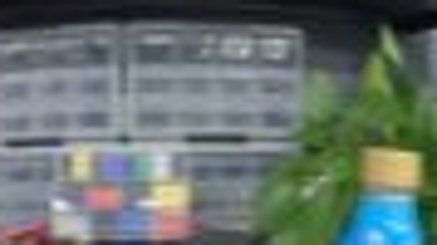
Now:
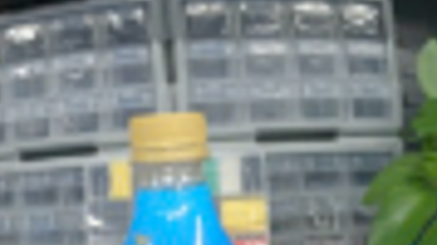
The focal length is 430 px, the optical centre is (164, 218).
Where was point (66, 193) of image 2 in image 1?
[39, 174]
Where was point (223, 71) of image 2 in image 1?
[164, 88]
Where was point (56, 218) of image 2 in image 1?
[30, 192]
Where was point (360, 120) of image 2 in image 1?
[268, 129]
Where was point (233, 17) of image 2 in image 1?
[175, 46]
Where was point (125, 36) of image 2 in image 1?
[91, 57]
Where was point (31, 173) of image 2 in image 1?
[14, 158]
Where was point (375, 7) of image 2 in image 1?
[289, 41]
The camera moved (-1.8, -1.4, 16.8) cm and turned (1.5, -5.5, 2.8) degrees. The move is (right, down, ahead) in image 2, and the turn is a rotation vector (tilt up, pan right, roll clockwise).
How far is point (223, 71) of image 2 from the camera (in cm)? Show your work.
In image 1: (164, 88)
Lens distortion: too large to triangulate
Depth ≈ 46.7 cm
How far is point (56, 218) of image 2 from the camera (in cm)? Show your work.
In image 1: (30, 192)
Lens distortion: too large to triangulate
Depth ≈ 52.1 cm
